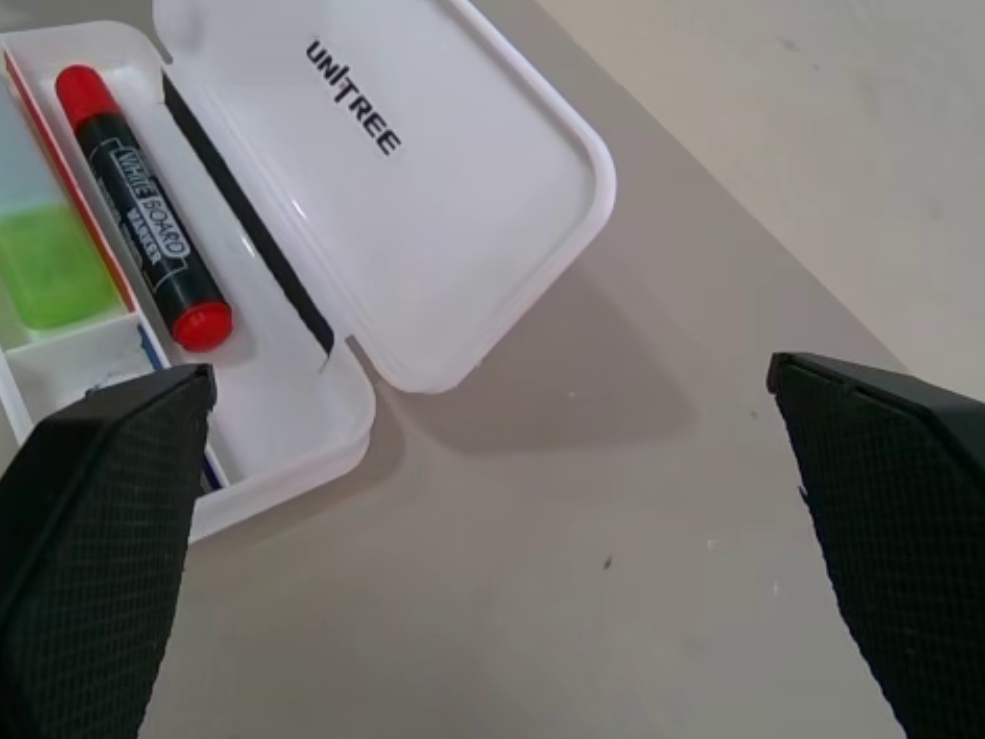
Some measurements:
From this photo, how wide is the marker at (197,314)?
Best guess: 1.7 cm.

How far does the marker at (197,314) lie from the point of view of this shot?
Maybe 23.6 cm.

